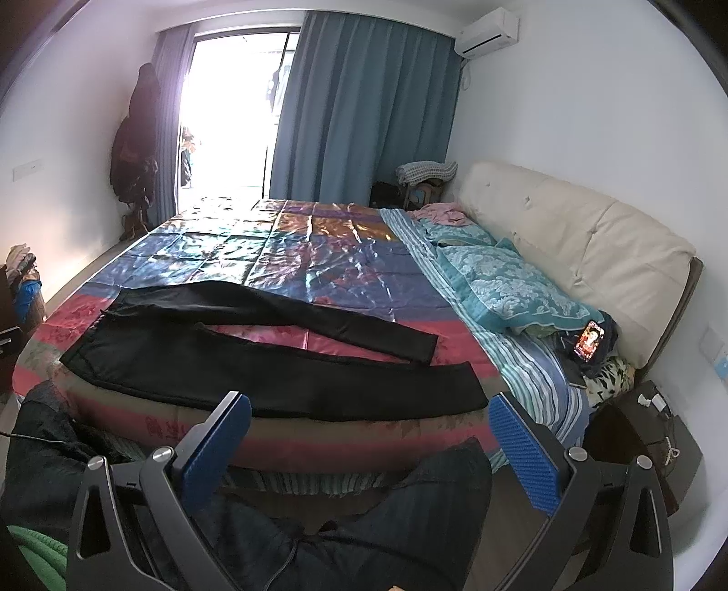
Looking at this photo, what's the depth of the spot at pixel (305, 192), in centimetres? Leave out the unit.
246.7

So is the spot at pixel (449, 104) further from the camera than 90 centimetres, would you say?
yes

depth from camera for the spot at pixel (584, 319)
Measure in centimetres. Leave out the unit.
73.3

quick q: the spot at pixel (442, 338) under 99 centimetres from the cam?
yes

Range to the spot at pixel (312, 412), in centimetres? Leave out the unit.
43.1

